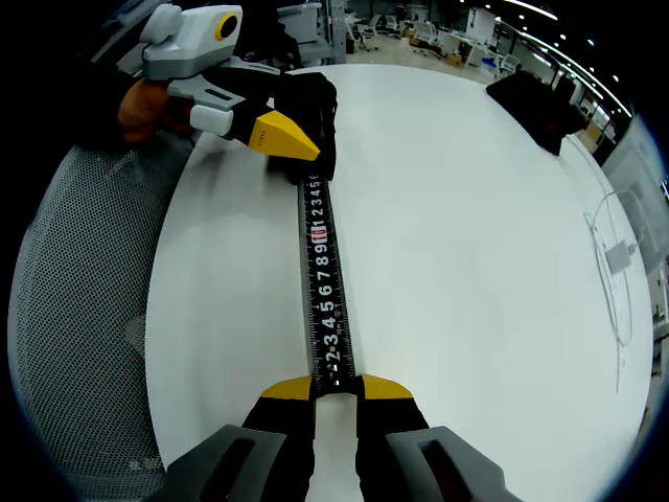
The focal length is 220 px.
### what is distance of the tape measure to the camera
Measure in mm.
roughly 107 mm

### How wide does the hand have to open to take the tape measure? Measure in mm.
roughly 22 mm

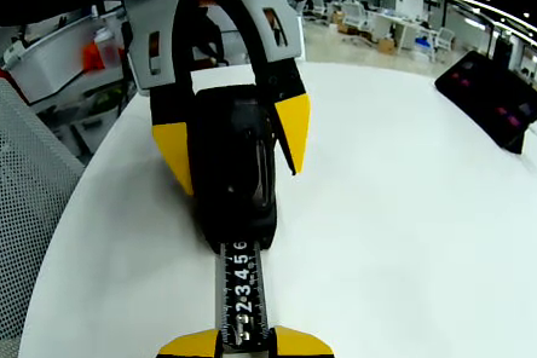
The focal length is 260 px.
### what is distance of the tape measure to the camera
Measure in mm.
roughly 116 mm

